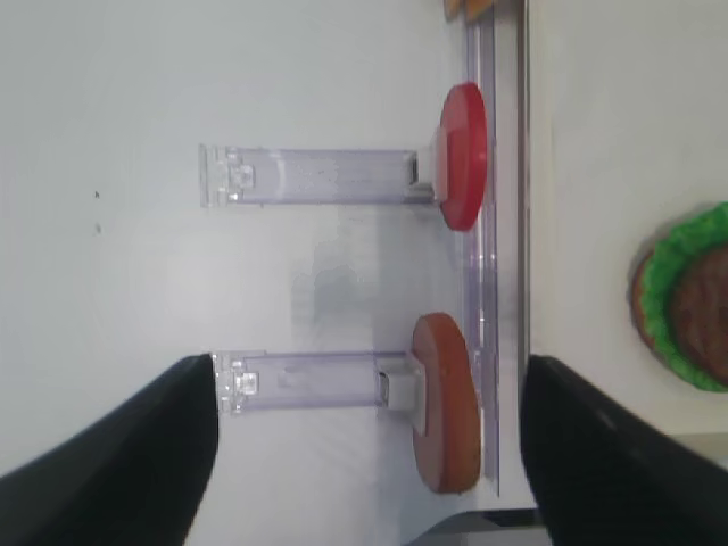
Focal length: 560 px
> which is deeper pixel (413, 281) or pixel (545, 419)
When pixel (413, 281) and pixel (545, 419) are compared by camera distance, the farther is pixel (413, 281).
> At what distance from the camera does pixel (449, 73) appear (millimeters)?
Pixel (449, 73) has a depth from the camera of 363 millimeters.
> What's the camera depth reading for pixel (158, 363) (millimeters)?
The z-distance from the camera to pixel (158, 363) is 344 millimeters.
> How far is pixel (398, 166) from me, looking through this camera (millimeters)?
The estimated depth of pixel (398, 166) from the camera is 359 millimeters.
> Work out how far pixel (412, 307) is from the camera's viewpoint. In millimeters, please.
From the viewpoint of this photo, pixel (412, 307) is 362 millimeters away.
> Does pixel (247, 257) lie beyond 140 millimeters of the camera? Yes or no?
Yes.
